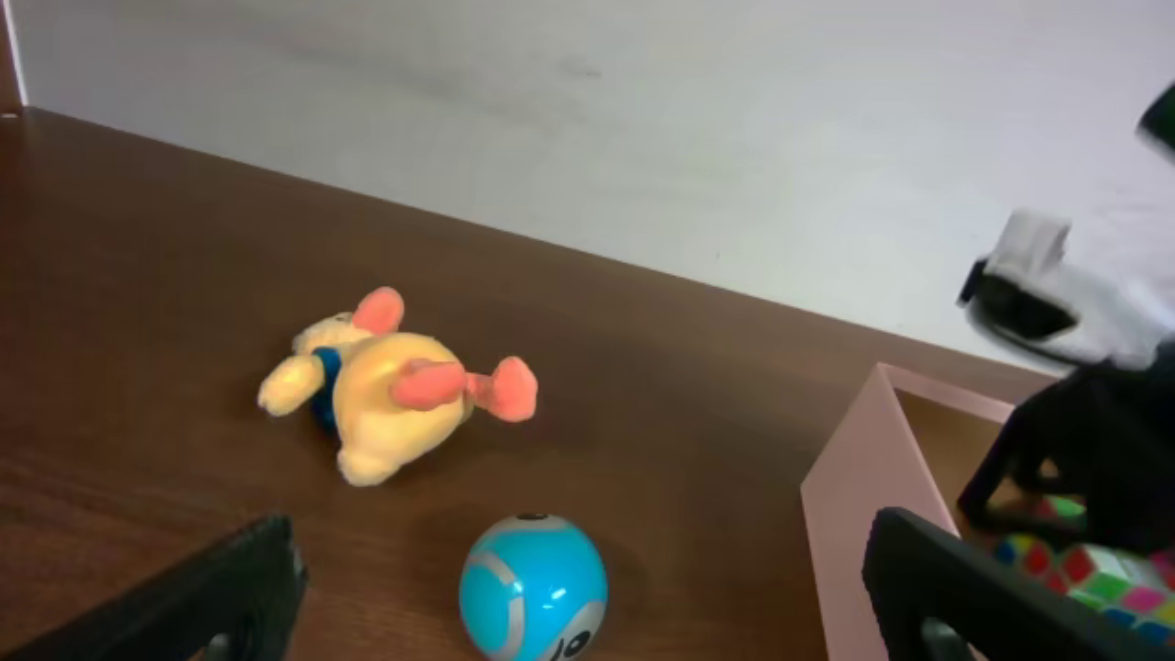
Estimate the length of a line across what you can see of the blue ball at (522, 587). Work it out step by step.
True size ~ 5.6 cm
Edges: (459, 587), (606, 587)
Size in the image = 606 - 459 = 147 px
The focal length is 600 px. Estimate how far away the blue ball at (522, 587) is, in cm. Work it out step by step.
Distance from the camera = focal length * true size / size in the image = 600 * 5.6 / 147 = 22.9 cm
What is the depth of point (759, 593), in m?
0.31
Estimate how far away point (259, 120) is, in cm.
56.2
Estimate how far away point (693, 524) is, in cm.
33.4
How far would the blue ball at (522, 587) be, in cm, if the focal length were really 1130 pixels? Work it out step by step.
Distance from the camera = focal length * true size / size in the image = 1130 * 5.6 / 147 = 43.0 cm
